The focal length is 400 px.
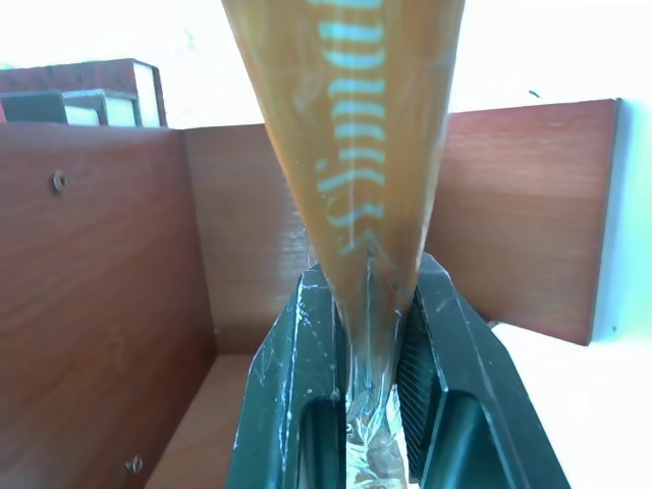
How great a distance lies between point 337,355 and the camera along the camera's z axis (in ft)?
0.210

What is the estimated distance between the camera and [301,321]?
0.070 meters

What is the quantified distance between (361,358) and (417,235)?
0.024 m

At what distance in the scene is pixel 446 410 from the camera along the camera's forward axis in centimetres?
6.0

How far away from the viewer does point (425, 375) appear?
0.209 ft

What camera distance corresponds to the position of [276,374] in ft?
0.204

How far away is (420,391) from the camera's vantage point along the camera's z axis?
66 mm

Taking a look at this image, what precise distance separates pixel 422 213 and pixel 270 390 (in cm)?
3.5

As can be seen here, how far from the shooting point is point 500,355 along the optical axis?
0.062 meters

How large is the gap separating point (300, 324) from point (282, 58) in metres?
0.042

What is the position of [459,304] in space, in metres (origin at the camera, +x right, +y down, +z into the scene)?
(0.023, 0.010, 0.070)

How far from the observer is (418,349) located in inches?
2.64

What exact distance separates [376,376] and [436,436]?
0.046 feet

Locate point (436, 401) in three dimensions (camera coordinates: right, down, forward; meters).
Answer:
(0.017, 0.024, 0.061)
